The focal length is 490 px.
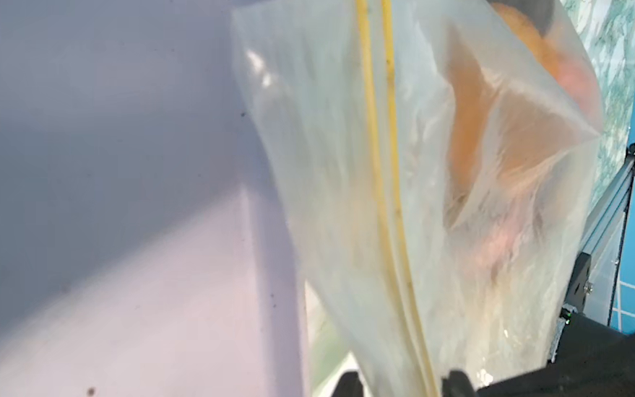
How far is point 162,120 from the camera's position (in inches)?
4.48

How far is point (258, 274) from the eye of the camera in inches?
5.95

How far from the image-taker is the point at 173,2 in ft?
0.348

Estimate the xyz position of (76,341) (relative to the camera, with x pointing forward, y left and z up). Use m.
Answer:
(0.117, 0.049, -0.027)

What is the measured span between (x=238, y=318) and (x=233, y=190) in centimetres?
3.7

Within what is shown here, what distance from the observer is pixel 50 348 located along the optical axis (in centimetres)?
11.4

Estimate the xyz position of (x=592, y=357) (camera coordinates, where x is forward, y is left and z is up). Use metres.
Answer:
(0.121, -0.071, -0.038)

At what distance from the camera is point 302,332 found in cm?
17.4

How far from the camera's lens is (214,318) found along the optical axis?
0.144 m

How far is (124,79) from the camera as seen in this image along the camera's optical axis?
0.105 metres

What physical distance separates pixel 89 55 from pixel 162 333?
2.61 inches

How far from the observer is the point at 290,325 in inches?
6.63

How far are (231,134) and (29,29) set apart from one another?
4.9 centimetres

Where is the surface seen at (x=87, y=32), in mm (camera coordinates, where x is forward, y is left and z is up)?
(97, 43, 30)

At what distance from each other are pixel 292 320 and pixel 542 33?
0.136 m

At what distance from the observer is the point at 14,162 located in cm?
9.7
